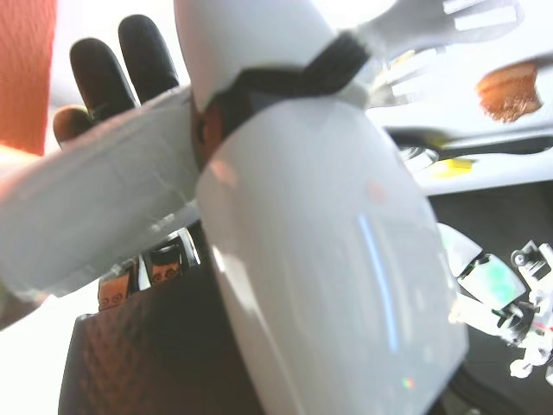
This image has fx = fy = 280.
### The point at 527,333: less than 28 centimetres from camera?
yes

